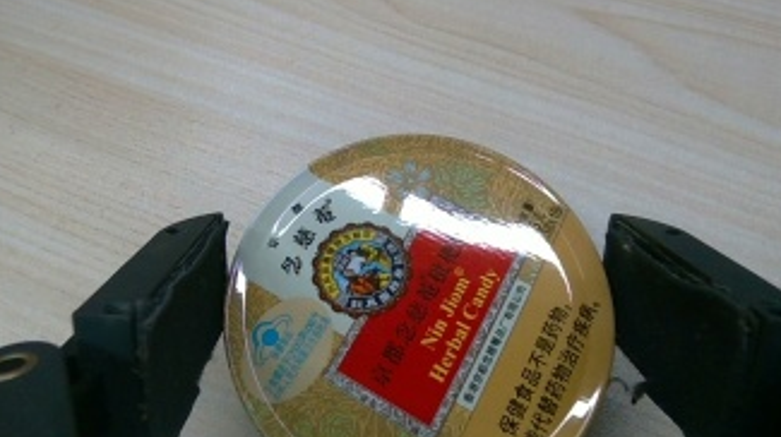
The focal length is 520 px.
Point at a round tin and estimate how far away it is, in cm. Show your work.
Location: (421, 342)
Endpoints: (227, 315), (611, 315)
Apparent span = 611 - 227 = 384 px
Real span: about 6.5 cm
Depth = focal length * real span / apparent span = 520 * 6.5 / 384 = 8.8 cm
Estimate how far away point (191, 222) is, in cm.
8.9
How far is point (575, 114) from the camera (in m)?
0.138
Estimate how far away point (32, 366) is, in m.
0.061
